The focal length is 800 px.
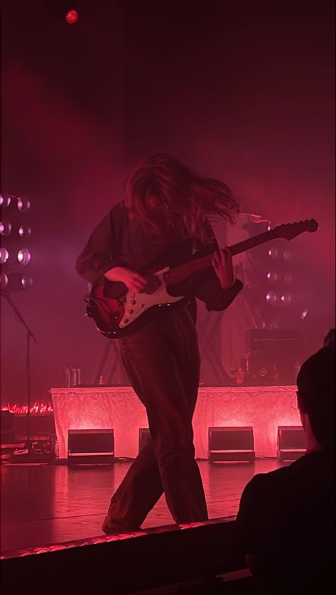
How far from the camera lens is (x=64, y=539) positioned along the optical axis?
325 centimetres

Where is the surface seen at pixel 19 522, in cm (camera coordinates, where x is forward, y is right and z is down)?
(320, -60, 91)

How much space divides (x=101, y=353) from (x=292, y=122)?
6.09 feet

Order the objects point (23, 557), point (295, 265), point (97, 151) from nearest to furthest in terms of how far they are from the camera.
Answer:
point (23, 557)
point (97, 151)
point (295, 265)

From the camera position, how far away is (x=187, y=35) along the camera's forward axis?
4273mm

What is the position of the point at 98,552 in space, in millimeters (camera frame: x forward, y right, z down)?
(3287, -287, 1051)

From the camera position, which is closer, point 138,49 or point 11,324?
point 11,324

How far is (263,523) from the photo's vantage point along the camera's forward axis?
56.9 inches

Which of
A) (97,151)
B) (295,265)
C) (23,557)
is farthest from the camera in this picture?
(295,265)

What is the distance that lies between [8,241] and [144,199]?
739mm

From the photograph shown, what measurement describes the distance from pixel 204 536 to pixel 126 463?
0.48 metres

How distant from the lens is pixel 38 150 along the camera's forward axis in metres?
3.36

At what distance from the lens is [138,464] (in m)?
3.61

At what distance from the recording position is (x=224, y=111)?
4.27 metres

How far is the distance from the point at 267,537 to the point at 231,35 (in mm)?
3608

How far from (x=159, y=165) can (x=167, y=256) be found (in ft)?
1.53

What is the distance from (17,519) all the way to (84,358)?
0.72 metres

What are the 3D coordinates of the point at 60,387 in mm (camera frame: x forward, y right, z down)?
(3432, -465, 387)

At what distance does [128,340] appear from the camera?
3.55m

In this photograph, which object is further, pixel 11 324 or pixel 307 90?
pixel 307 90

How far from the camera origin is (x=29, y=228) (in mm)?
3324

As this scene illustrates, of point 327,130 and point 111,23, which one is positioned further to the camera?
point 327,130

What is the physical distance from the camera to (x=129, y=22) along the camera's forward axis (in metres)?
3.92
